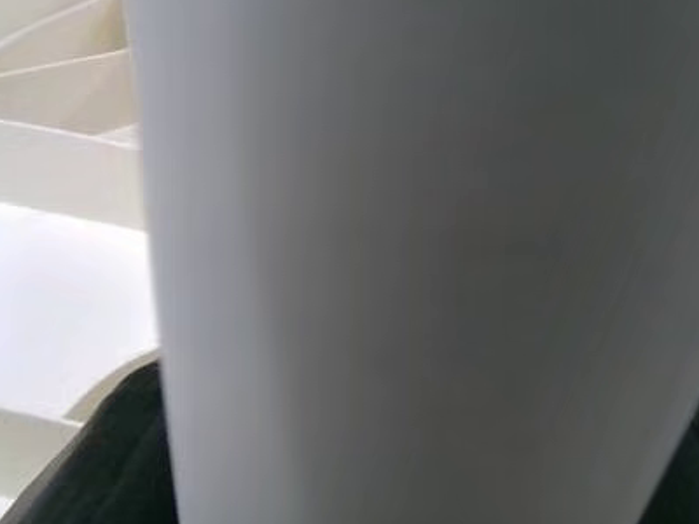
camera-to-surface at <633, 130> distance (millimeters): 48
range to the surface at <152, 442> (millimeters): 67
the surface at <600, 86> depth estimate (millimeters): 45
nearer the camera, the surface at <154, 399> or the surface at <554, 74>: surface at <554, 74>
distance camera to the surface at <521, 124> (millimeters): 46
